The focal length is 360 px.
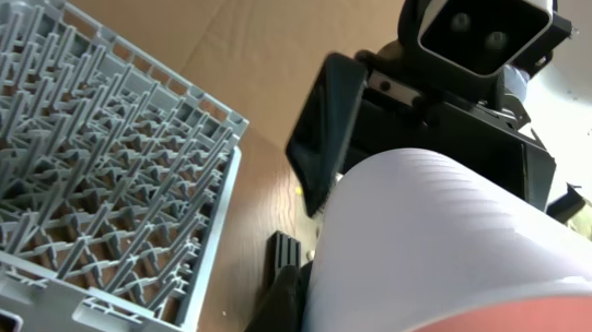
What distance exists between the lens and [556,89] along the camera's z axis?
337.5 cm

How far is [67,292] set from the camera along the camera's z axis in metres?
0.334

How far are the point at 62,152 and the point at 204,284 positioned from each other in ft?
0.931

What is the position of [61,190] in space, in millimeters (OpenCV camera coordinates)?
(-300, 31, 467)

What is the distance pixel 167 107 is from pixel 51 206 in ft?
1.142

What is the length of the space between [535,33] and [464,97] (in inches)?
1.96

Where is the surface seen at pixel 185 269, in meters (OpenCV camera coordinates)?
(-0.156, 0.147, 0.514)

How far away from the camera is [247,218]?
71.4 cm

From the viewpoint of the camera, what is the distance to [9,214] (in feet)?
1.380

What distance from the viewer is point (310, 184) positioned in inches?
5.82

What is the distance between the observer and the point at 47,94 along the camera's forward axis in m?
0.518

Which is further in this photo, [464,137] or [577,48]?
[577,48]

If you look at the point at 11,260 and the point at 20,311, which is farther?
the point at 20,311

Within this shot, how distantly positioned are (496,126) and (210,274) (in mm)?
493

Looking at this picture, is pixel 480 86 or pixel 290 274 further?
pixel 480 86

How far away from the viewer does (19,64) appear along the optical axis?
548 mm

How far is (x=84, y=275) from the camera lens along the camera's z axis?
17.31 inches

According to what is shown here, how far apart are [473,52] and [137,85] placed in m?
0.696

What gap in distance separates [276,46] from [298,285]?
845mm

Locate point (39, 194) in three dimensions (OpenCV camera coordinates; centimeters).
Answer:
(-32.0, 3.6, 45.6)

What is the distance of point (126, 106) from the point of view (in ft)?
2.219

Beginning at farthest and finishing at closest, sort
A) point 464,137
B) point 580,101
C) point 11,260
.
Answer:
point 580,101, point 11,260, point 464,137

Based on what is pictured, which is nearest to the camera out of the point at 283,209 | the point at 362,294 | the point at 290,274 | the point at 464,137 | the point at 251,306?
the point at 362,294
